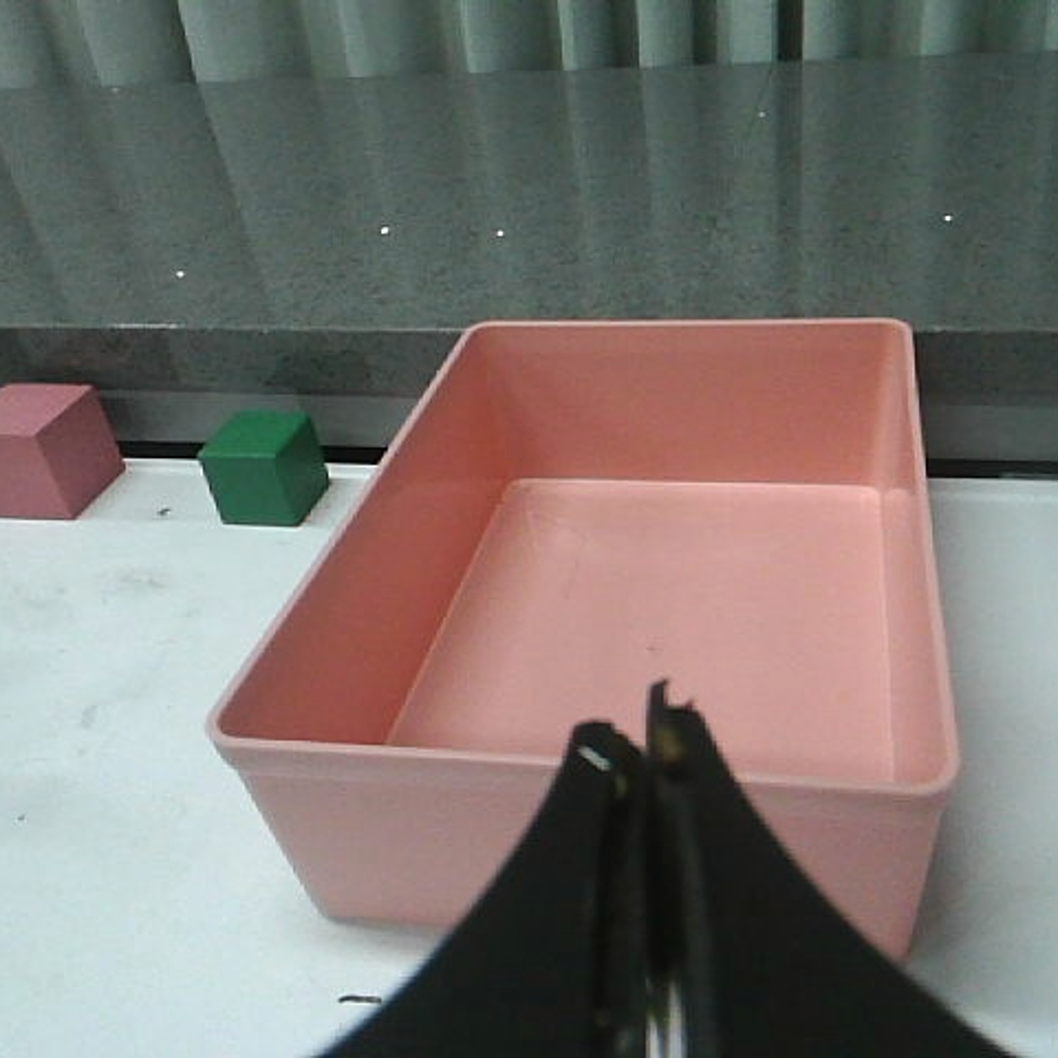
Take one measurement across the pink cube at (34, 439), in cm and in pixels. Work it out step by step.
Physical size: about 9.5 cm
Opposite edges: (7, 385), (72, 516)
Size in pixels = sqrt((72 - 7)^2 + (516 - 385)^2) = 146 px
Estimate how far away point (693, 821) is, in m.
0.090
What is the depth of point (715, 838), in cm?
8.7
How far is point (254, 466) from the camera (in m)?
0.613
